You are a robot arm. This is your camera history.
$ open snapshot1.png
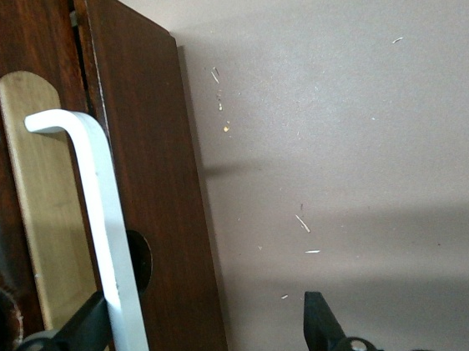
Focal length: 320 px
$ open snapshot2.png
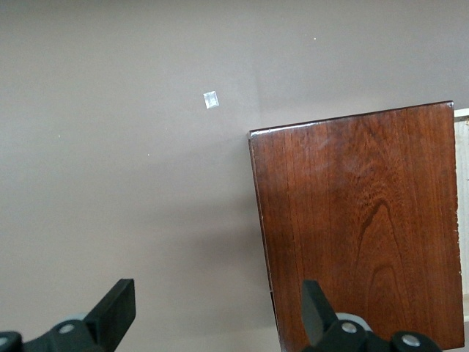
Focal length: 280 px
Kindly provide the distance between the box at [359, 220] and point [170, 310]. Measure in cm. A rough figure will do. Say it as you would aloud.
forty-five centimetres
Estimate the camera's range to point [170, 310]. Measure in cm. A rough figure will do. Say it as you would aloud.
sixty-one centimetres
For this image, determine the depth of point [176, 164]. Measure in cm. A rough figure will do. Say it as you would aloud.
fifty-seven centimetres
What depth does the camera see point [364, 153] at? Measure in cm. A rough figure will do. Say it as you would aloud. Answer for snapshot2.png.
thirty-six centimetres
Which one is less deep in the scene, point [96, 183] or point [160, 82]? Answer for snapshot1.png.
point [96, 183]
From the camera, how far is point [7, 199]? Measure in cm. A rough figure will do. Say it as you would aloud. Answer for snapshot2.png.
fifty-eight centimetres
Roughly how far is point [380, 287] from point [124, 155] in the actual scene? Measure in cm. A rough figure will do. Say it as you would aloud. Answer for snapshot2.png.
fifty centimetres
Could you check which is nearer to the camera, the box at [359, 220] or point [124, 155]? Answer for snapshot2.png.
the box at [359, 220]
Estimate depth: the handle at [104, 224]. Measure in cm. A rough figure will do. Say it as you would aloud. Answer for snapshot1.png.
thirteen centimetres
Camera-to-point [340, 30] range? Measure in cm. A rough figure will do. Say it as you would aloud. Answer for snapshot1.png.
twenty-three centimetres
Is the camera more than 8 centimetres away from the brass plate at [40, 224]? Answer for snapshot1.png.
yes
